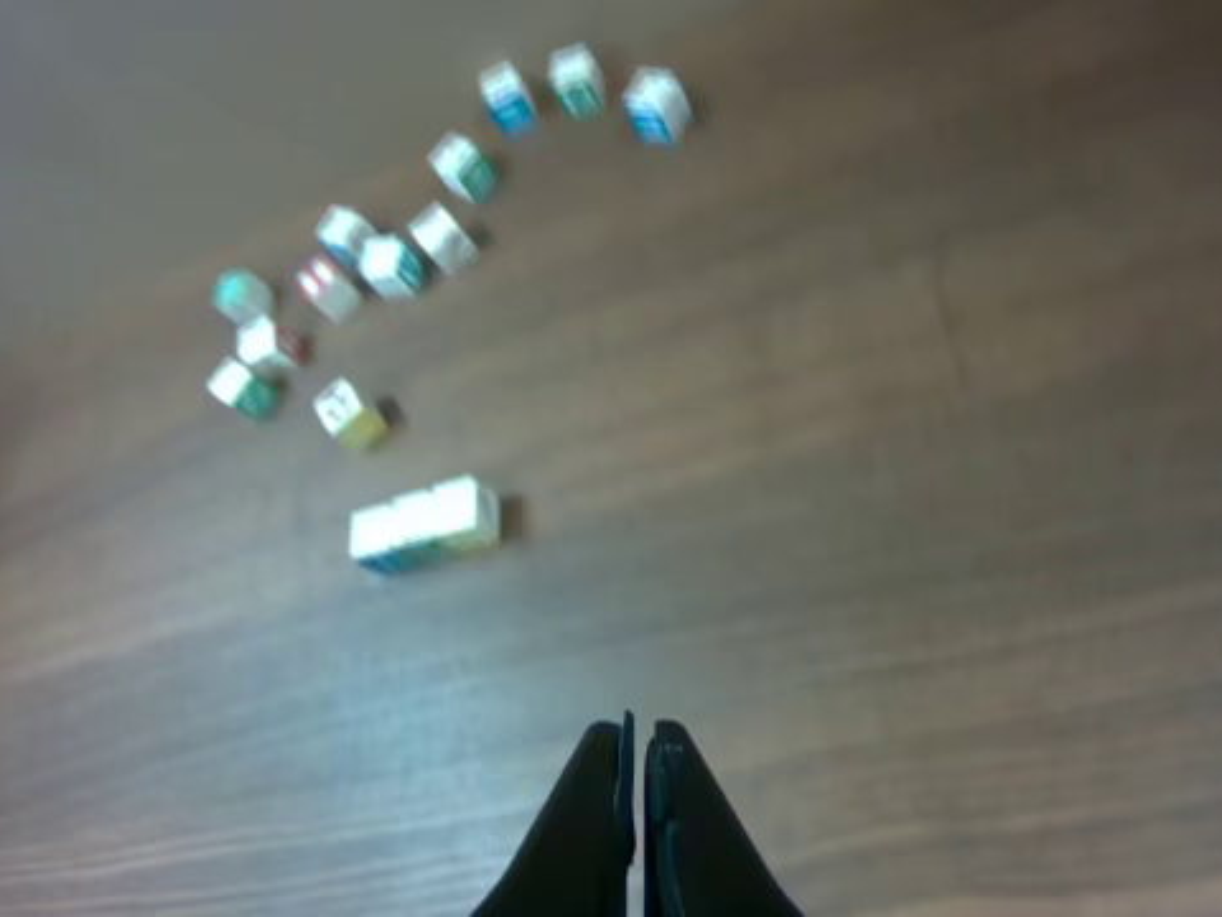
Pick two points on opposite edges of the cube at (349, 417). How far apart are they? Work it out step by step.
Physical size ~ 5.2 cm
Endpoints: (322, 390), (374, 442)
Size in pixels = sqrt((374 - 322)**2 + (442 - 390)**2) = 74 px
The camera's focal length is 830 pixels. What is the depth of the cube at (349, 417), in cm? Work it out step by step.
Distance = focal length * physical size / size in pixels = 830 * 5.2 / 74 = 58.3 cm
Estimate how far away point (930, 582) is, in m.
0.397
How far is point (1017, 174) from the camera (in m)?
0.473
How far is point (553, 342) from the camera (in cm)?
55.4
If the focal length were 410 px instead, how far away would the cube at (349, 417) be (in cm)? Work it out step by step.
Distance = focal length * physical size / size in pixels = 410 * 5.2 / 74 = 28.8 cm
